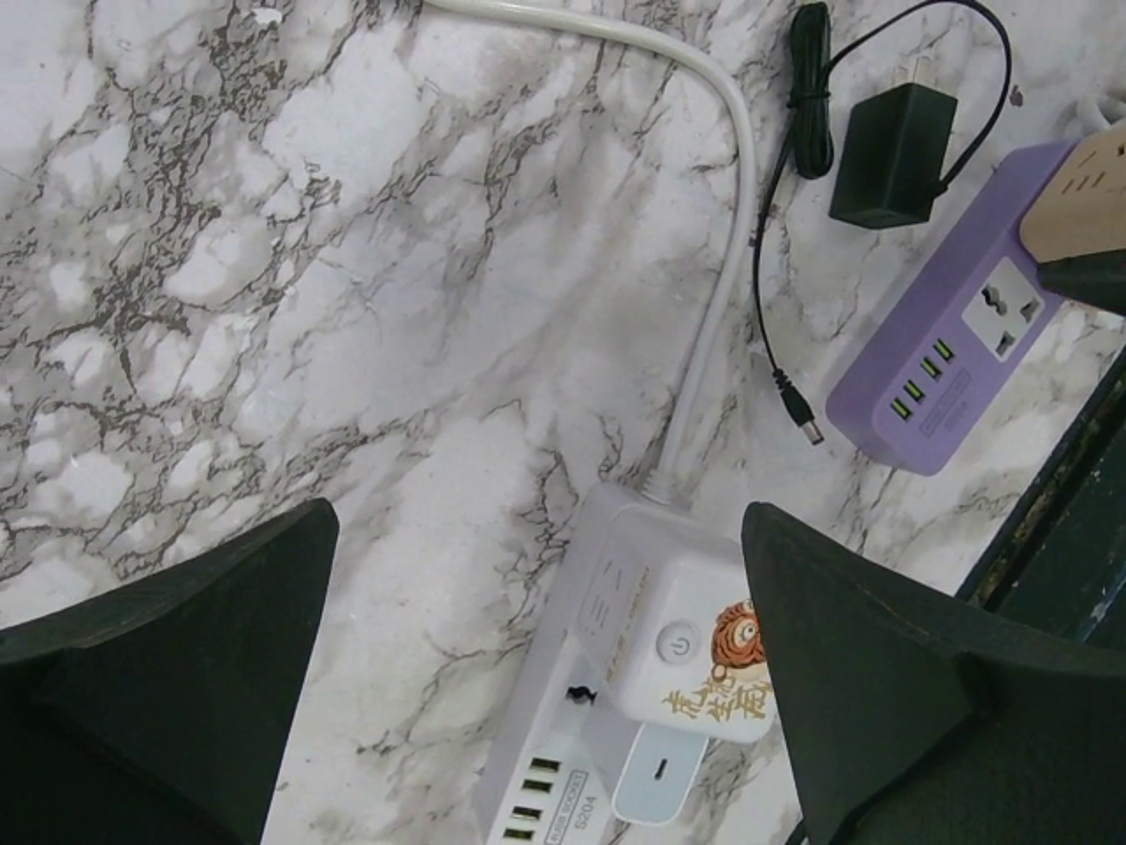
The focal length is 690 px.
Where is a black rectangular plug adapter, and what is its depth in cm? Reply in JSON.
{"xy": [898, 139], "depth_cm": 26.6}
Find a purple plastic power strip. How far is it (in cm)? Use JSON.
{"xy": [905, 430], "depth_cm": 29.2}
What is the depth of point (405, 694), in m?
0.285
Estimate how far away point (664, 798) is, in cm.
24.0
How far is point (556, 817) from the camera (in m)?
0.279
